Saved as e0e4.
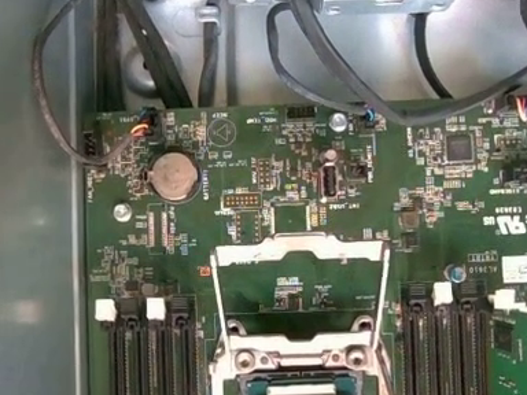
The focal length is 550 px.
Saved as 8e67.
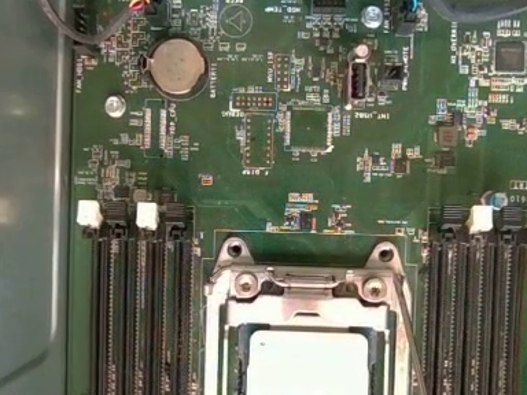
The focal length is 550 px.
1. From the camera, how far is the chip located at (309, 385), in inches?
7.6
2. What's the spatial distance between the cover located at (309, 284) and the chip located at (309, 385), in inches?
1.4
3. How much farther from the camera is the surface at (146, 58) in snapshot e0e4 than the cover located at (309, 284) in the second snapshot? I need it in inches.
2.2
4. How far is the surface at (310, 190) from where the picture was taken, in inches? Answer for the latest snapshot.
8.0
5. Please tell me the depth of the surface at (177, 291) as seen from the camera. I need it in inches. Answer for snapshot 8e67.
7.9
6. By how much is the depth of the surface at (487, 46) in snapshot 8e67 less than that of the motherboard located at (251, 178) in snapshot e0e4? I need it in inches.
1.4
